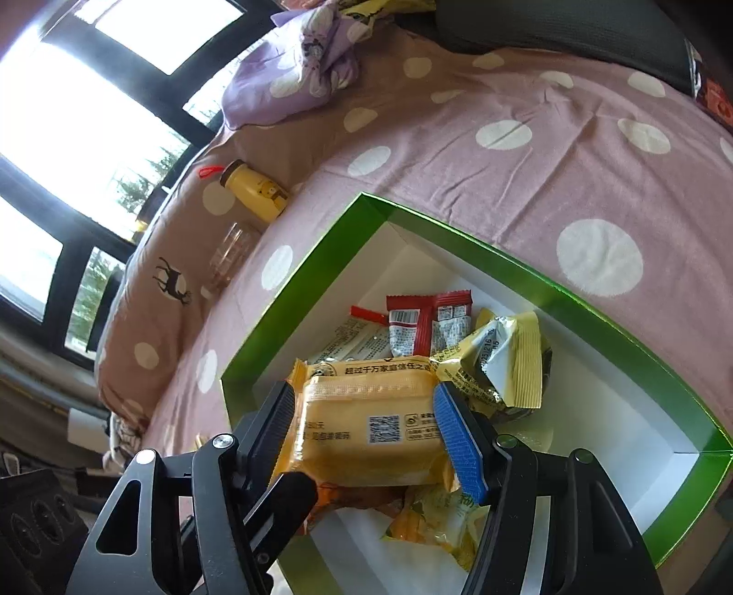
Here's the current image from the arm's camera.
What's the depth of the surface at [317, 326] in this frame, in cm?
24.5
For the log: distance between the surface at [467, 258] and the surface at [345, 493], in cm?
14.5
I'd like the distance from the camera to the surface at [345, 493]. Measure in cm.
12.4
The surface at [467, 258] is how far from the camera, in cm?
15.3
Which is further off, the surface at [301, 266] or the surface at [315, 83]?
surface at [315, 83]
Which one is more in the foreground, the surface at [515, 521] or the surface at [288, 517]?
surface at [515, 521]
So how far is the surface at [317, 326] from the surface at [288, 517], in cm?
17.6
